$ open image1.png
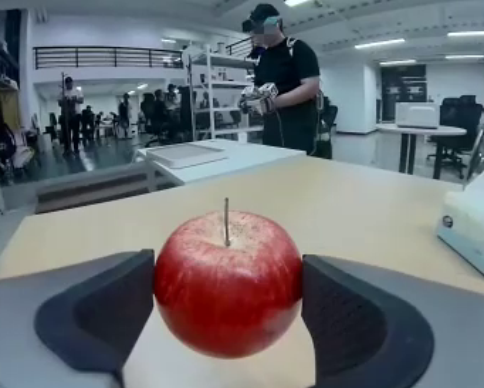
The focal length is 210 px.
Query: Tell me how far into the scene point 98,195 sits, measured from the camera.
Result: 2241 millimetres
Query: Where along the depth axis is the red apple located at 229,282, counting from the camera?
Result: 77 millimetres
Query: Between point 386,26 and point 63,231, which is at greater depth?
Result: point 386,26
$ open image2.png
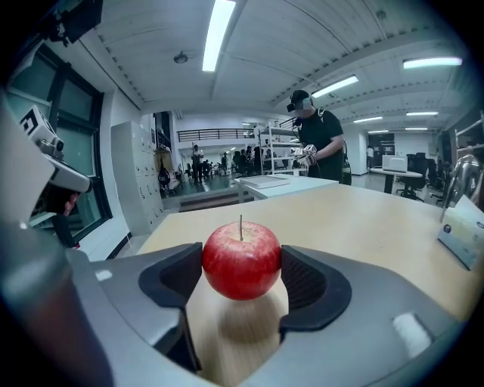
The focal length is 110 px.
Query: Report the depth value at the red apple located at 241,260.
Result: 68 millimetres
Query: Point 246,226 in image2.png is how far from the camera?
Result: 97 millimetres
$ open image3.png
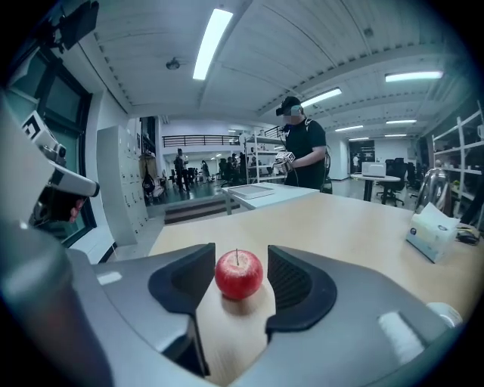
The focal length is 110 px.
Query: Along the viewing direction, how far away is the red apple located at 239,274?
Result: 133 millimetres
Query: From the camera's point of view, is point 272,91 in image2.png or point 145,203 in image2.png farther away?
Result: point 272,91 in image2.png
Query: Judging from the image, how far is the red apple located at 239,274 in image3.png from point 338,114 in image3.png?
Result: 4761 millimetres
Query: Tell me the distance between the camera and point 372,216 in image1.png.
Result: 393 millimetres
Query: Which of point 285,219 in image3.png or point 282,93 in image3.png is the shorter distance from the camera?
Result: point 285,219 in image3.png
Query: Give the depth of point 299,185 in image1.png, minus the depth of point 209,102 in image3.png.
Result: -1994 millimetres
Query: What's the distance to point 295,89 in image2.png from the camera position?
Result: 2134 millimetres
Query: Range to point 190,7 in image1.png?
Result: 2616 millimetres
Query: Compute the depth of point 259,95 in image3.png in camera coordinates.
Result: 2397 millimetres
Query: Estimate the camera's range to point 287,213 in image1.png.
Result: 441 millimetres
